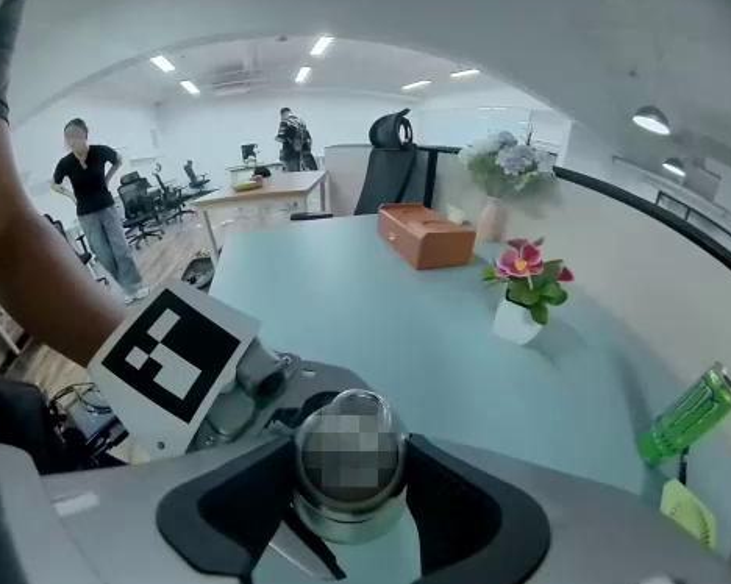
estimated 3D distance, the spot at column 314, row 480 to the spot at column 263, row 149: 5676 mm
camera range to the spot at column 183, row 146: 3806 mm
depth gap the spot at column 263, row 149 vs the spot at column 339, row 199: 2267 mm
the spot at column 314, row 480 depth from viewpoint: 82 mm
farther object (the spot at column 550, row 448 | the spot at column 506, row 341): the spot at column 506, row 341
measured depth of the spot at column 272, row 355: 125 mm
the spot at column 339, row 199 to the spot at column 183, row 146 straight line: 4534 mm
